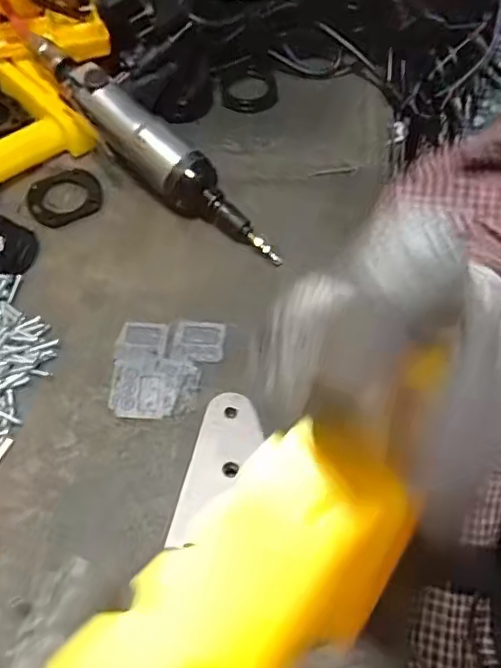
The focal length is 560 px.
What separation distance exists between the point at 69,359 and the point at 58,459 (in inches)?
2.69

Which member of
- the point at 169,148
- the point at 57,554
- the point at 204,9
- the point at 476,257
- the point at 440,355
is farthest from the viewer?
the point at 204,9

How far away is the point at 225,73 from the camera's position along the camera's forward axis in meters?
0.501

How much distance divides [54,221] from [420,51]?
14.40 inches

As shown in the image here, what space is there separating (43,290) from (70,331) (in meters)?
0.040

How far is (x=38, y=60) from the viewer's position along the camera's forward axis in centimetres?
43.8

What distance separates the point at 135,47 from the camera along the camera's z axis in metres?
0.483

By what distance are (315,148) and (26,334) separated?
273 mm

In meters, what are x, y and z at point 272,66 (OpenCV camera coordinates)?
(0.016, -0.238, 0.514)

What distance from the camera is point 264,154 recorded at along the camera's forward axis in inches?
18.18

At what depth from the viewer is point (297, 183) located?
44.7cm

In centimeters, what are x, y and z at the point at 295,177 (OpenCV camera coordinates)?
(3.2, -12.1, 44.9)

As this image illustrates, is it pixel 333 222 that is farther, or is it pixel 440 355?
pixel 333 222

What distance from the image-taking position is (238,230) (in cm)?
40.8

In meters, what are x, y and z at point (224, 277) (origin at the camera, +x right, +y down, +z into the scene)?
(-0.021, -0.040, 0.404)

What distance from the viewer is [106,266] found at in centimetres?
40.1

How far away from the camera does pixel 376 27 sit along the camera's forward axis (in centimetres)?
50.4

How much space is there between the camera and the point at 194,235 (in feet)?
1.378

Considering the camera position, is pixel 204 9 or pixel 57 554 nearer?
pixel 57 554

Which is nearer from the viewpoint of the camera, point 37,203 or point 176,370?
point 176,370

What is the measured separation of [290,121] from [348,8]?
0.110 meters

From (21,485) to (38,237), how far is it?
18.5 cm

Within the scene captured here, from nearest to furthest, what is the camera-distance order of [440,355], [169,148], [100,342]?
[440,355] < [100,342] < [169,148]
